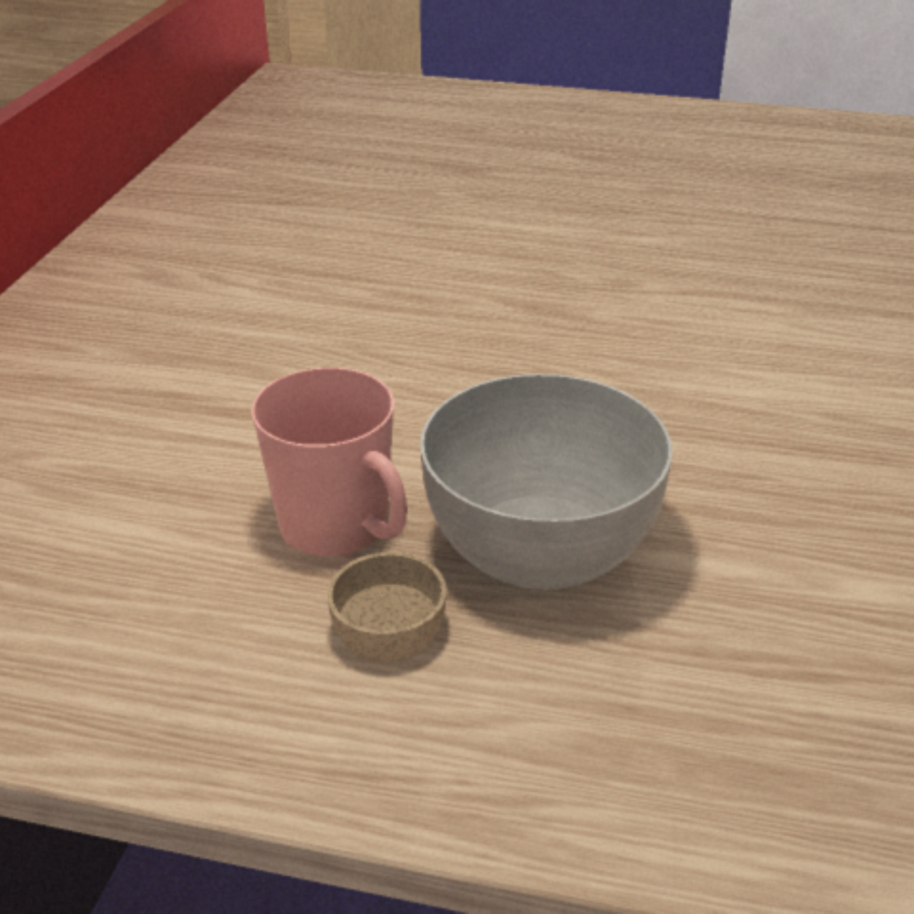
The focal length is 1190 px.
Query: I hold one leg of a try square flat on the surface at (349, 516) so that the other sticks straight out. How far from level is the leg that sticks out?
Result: 5°
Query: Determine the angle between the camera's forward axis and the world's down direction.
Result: 54°
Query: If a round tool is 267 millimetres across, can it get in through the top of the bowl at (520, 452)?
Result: No
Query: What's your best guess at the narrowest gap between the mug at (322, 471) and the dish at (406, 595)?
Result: 13 millimetres
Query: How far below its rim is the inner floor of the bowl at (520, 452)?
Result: 78 millimetres
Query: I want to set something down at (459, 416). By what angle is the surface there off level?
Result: 87°
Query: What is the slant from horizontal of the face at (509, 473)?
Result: 54°
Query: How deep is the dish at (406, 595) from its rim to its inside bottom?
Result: 21 millimetres
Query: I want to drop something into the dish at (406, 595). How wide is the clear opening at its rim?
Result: 63 millimetres
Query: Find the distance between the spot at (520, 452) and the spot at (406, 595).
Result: 140 millimetres
